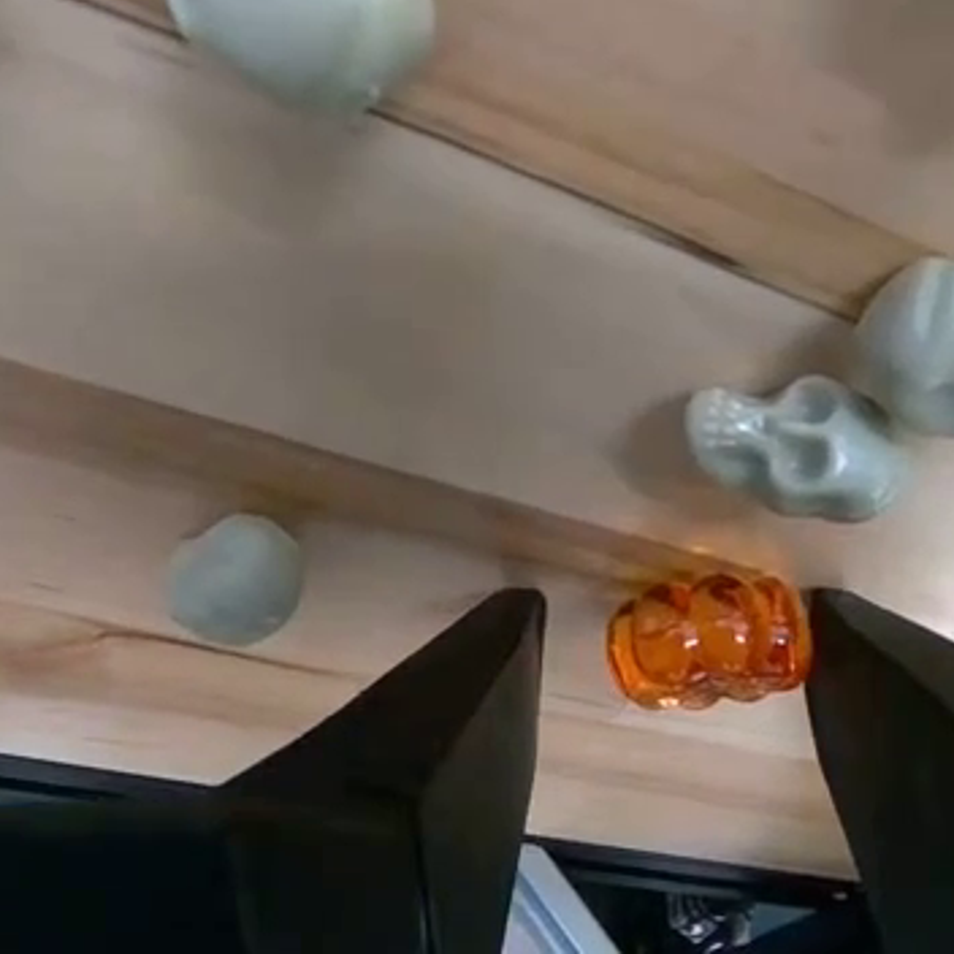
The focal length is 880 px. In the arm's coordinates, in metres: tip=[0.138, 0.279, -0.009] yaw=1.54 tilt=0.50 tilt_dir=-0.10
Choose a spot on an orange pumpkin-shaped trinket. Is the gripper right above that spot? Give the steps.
Orange pumpkin-shaped trinket: at (706, 638)
Going straight down, the gripper lands at: (684, 613)
Offset right in the picture ≈ 0.002 m
Offset up in the picture ≈ 0.009 m, after correcting for the viewing angle (in raw pixels, the point is below the landing spot)
Picture right, in the arm's axes = (cos(yaw), sin(yaw)) = (cos(1.54), sin(1.54)) = (0.031, 1.000)
Picture up, in the arm's axes = (-sin(yaw), cos(yaw)) = (-1.000, 0.031)
Move = offset right * picture right + offset up * picture up = 0.002 * (0.031, 1.000) + 0.009 * (-1.000, 0.031) = (-0.009, 0.002) m
Goal = tip + move = (0.138, 0.279) + (-0.009, 0.002) = (0.129, 0.281) m
Distance to move = sqrt((-0.009)^2 + 0.002^2) = 0.009 m
Lined up (within 0.02 m)? 0.009 < 0.02, so yes
